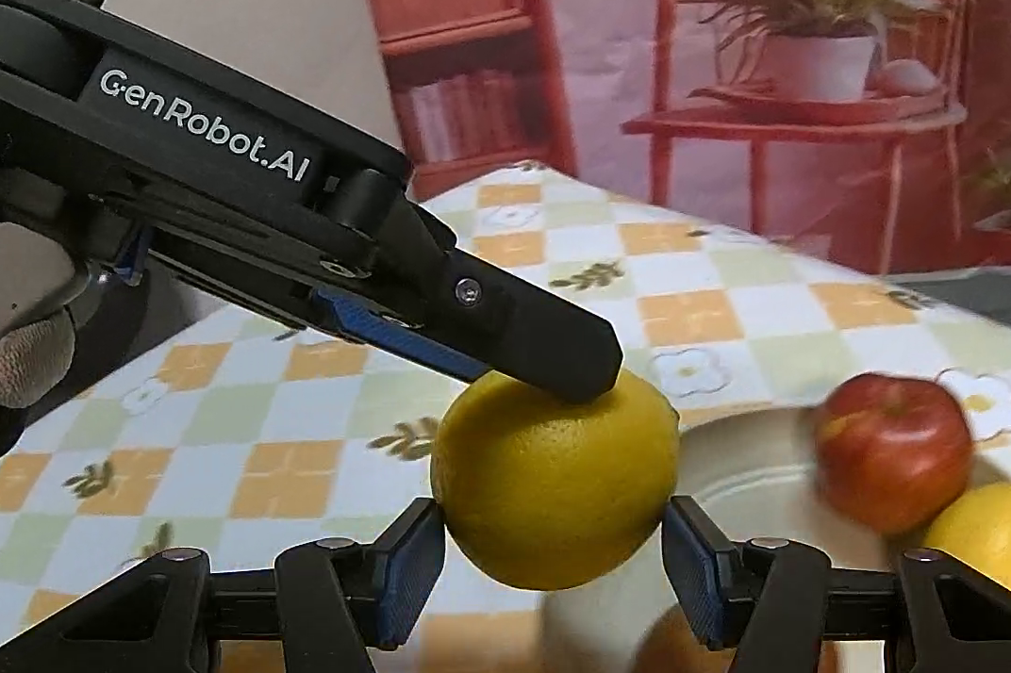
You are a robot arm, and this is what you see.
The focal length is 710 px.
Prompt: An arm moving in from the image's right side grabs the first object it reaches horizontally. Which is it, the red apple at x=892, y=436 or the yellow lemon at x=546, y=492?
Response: The red apple.

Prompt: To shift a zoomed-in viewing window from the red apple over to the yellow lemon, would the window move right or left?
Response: Left.

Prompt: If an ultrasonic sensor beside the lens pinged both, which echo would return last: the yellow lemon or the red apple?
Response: The red apple.

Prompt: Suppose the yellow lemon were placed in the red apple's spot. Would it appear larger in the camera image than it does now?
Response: No.

